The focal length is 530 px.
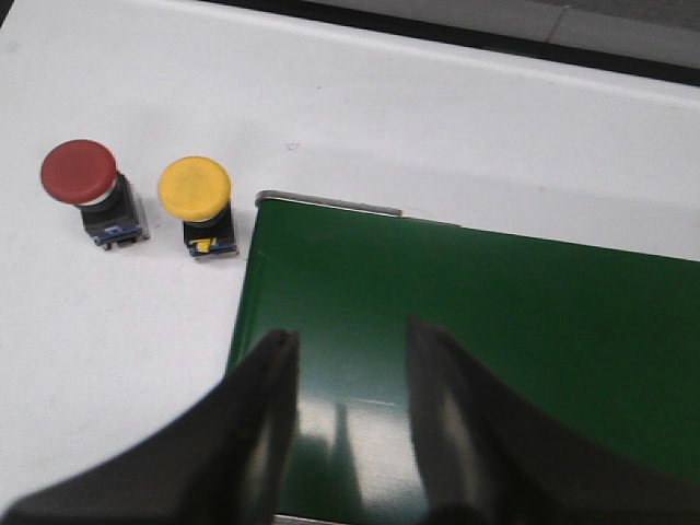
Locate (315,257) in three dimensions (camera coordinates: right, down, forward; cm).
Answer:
(-1.9, 1.0, 28.4)

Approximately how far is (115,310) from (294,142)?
0.536ft

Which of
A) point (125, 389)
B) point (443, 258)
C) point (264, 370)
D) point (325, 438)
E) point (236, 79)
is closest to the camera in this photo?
point (264, 370)

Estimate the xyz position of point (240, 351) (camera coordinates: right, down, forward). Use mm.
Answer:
(-55, 56, 265)

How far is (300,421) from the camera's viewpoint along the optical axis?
0.834 ft

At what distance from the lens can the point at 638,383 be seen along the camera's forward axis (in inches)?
10.68

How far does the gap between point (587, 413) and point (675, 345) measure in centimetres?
6.2

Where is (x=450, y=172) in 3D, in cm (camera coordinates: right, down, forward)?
(7.1, -4.7, 38.5)

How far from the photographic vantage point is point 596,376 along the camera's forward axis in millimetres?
271

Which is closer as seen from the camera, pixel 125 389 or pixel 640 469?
pixel 640 469

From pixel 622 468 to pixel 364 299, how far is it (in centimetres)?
21.2

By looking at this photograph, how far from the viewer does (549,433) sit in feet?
0.25

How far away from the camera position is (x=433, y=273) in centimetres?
28.6

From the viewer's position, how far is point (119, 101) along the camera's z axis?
1.283ft

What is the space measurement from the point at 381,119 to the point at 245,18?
0.14 m

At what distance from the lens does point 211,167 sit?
0.968 ft

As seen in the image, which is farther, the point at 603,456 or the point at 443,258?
the point at 443,258

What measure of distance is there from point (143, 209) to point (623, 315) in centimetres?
29.7

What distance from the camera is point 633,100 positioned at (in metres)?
0.42

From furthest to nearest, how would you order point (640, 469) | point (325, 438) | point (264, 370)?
point (325, 438), point (264, 370), point (640, 469)

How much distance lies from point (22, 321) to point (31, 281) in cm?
2.5

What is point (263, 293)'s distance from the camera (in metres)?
0.28
